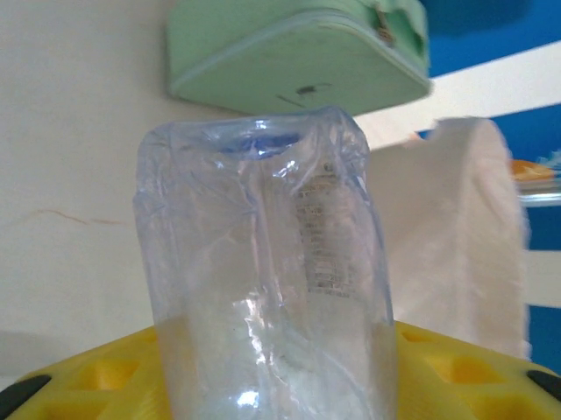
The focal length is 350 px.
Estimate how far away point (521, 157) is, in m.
0.645
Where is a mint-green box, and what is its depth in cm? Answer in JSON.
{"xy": [298, 61], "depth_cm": 30.8}
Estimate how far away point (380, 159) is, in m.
0.260
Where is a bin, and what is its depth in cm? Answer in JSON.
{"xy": [465, 227], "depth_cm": 18.9}
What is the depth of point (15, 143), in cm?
27.9
